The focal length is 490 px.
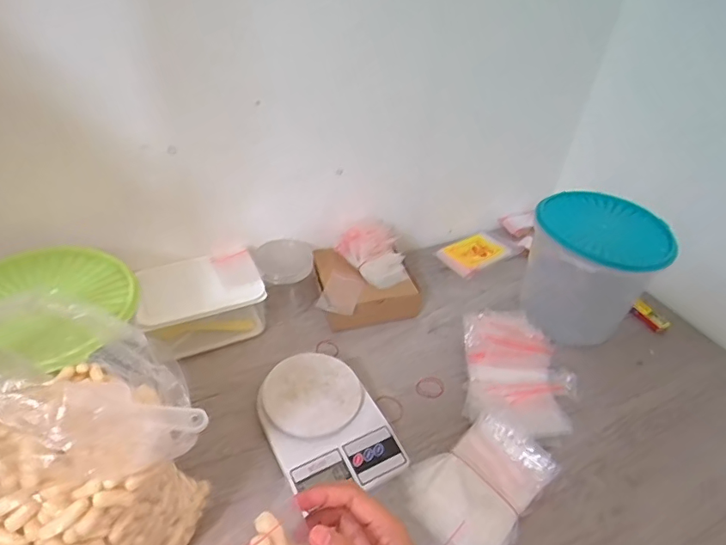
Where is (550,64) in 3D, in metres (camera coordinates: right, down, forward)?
(0.432, -0.478, 1.118)

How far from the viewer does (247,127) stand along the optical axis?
699mm

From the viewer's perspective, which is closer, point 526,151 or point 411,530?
point 411,530

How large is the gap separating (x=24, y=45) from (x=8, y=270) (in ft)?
0.88

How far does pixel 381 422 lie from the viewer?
668 mm

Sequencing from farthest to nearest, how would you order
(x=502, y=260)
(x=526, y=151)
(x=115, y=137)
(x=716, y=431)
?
(x=526, y=151), (x=502, y=260), (x=716, y=431), (x=115, y=137)

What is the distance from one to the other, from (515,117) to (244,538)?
1187 mm

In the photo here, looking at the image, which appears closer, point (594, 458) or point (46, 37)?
point (46, 37)

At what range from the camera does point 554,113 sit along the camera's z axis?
46.58 inches

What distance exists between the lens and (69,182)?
64.7 cm

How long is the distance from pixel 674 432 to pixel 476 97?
101.9 cm

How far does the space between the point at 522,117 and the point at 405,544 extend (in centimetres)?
121.8

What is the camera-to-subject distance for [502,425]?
648 mm

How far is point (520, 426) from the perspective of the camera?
671 mm

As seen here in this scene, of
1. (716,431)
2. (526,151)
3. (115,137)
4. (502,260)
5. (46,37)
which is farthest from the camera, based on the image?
(526,151)

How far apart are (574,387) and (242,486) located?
488 mm

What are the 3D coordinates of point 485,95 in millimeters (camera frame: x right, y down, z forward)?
(347, -502, 1380)

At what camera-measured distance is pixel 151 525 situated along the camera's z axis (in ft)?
1.45

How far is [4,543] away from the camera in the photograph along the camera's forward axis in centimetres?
37.3

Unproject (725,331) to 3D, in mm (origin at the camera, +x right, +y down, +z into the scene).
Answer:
(605, 98, 809)

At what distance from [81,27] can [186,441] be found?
483mm

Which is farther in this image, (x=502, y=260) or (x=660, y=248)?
(x=502, y=260)

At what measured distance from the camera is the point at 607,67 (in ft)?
3.06
